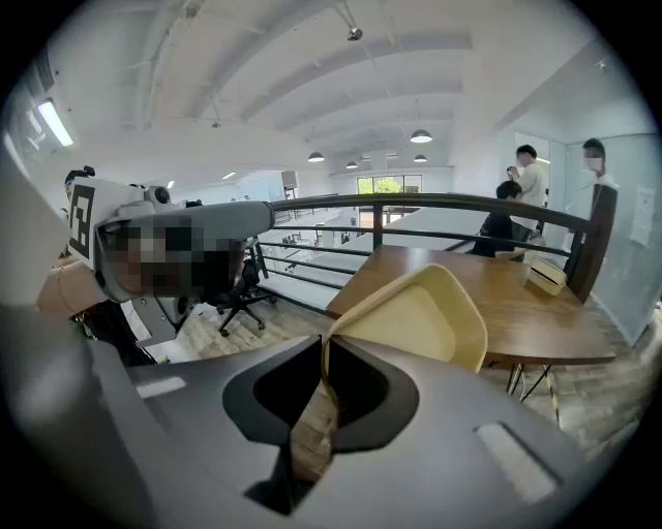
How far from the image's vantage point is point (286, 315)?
145.8cm

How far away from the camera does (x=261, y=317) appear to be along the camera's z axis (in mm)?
1436

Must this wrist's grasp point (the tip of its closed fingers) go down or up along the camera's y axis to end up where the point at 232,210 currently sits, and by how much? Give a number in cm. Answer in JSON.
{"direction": "up", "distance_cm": 8.7}

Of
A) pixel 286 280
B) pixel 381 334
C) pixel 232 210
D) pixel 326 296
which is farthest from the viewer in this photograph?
pixel 286 280

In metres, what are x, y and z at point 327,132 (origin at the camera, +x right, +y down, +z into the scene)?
(-0.078, -4.034, 4.093)

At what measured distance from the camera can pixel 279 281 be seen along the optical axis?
5.933 feet

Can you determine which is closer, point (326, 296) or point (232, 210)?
point (232, 210)

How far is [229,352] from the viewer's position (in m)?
1.059

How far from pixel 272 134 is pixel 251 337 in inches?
199.30

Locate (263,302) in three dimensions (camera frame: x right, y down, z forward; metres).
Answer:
(-0.748, 0.460, 1.650)

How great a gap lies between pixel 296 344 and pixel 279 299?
5.663 ft

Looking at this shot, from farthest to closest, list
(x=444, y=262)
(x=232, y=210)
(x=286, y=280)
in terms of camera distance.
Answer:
1. (x=286, y=280)
2. (x=444, y=262)
3. (x=232, y=210)

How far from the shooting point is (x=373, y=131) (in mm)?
3970

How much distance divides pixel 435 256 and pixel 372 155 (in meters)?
5.895

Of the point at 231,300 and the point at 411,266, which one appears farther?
the point at 231,300

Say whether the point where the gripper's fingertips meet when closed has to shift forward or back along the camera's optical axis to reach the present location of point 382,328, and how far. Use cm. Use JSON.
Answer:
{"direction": "forward", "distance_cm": 2.9}

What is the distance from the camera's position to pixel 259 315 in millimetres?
1466

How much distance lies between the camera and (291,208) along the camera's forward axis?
118.9 cm

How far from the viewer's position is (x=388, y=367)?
0.203 feet

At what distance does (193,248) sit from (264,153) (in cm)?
520.3

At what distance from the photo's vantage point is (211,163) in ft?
10.060

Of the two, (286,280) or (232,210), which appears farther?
(286,280)

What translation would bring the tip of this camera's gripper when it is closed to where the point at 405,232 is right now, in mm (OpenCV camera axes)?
(485, -231, 813)

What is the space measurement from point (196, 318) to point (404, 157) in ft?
22.366

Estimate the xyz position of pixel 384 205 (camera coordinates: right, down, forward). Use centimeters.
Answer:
(32.1, -33.3, 86.9)

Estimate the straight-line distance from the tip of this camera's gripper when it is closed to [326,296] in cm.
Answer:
134.8

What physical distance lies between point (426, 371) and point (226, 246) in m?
0.137
